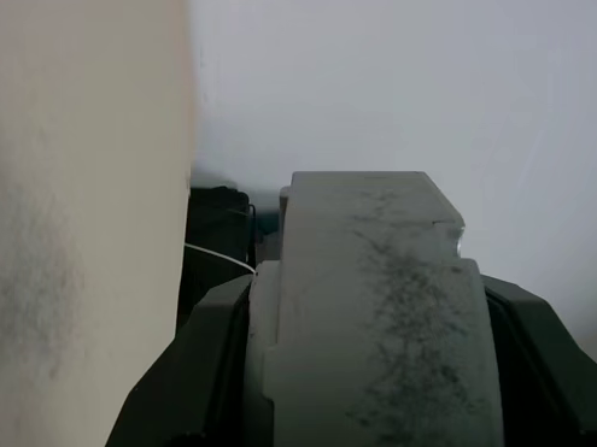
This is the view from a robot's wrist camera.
Question: please estimate depth for pixel (x=292, y=404)
Report lengths in centimetres.
Answer: 5.9 centimetres

Question: Pixel (x=74, y=245) closer than 60 centimetres to the lens? Yes or no?
Answer: Yes

Question: How far from pixel (x=292, y=404) is pixel (x=429, y=217) in centimetres?
Answer: 3.9 centimetres

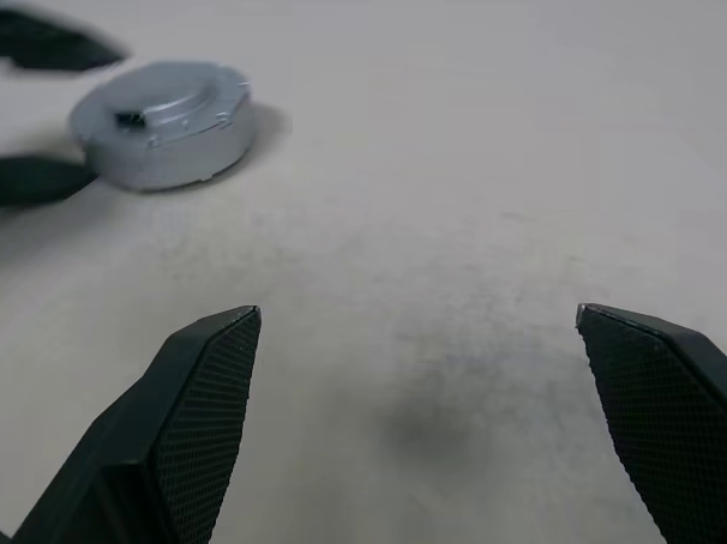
Question: please estimate depth for pixel (x=198, y=360)
Report lengths in centimetres.
Answer: 7.2 centimetres

Question: Pixel (x=323, y=303) closer than 10 centimetres to the lens? Yes or no?
Answer: No

Question: How far from pixel (x=323, y=303) is pixel (x=132, y=254) in centimetres?
Answer: 9.2 centimetres

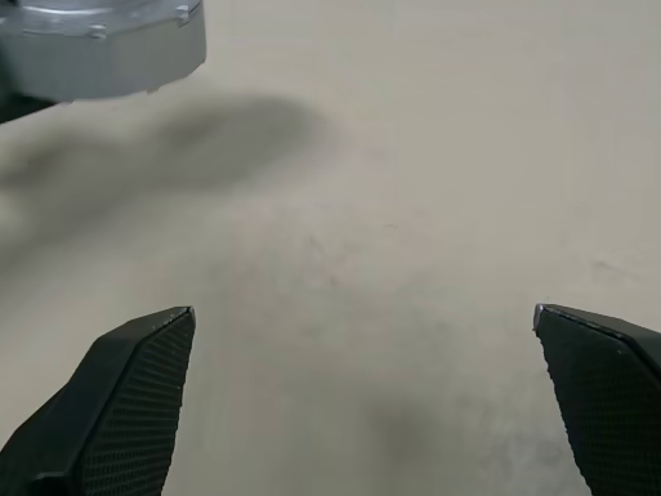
Question: please estimate depth for pixel (x=450, y=367)
Report lengths in centimetres.
Answer: 17.0 centimetres

Question: Pixel (x=606, y=434) closer than 10 centimetres to the lens? Yes or no?
Answer: Yes

Question: How far from pixel (x=450, y=367) is pixel (x=278, y=325) in centimetres?
Answer: 6.3 centimetres

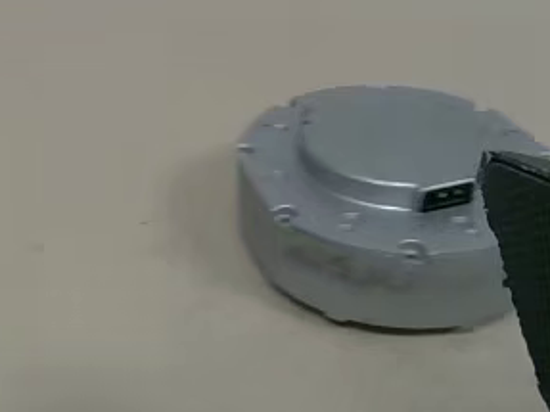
Question: please estimate depth for pixel (x=386, y=292)
Report lengths in centimetres.
Answer: 19.8 centimetres

Question: Pixel (x=315, y=261) closer than 9 centimetres to the lens? Yes or no?
Answer: No

Question: How far from pixel (x=190, y=265) is pixel (x=386, y=292) in centimetres?
Answer: 6.0 centimetres

